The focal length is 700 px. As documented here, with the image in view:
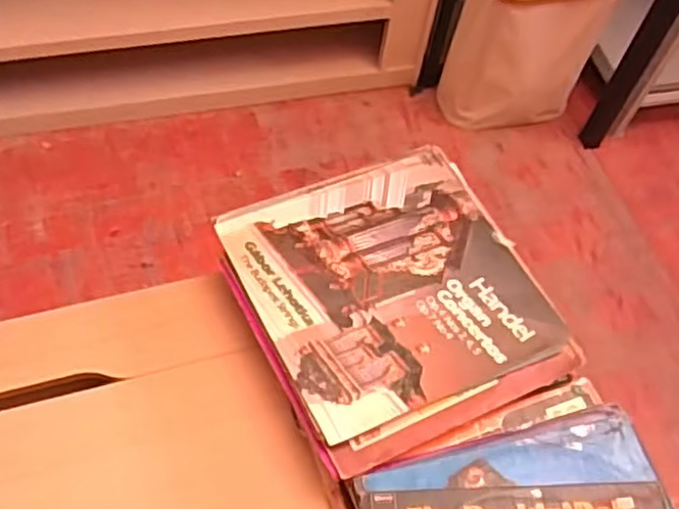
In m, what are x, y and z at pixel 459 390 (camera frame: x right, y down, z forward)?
(0.130, 0.151, 0.756)

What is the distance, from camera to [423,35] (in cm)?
200.2

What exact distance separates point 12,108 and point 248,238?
1.394m

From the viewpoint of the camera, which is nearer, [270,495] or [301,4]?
[270,495]

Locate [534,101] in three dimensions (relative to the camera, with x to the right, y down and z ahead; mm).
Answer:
(507, -387, 1950)

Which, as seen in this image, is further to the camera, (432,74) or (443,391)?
(432,74)

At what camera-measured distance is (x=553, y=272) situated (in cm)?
183.0

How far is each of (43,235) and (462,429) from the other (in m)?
1.385

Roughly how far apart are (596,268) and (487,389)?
1.185 metres

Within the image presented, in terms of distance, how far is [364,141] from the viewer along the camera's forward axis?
2021mm

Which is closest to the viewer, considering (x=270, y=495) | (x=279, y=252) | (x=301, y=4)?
(x=270, y=495)

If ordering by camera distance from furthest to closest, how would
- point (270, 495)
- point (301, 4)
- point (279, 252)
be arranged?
point (301, 4)
point (279, 252)
point (270, 495)

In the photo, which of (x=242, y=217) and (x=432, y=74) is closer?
(x=242, y=217)

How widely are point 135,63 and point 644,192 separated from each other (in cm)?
142.1

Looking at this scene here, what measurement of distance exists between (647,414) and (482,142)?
0.836 m

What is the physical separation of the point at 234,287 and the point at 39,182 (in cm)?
129.2

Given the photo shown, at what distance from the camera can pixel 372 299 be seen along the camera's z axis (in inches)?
31.92

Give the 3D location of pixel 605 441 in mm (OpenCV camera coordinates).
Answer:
(285, 203, 747)

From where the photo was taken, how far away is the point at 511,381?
0.774m

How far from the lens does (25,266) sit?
5.682ft

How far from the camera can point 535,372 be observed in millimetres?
782

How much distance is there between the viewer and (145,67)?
200.7cm

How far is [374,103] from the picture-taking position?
2.103m
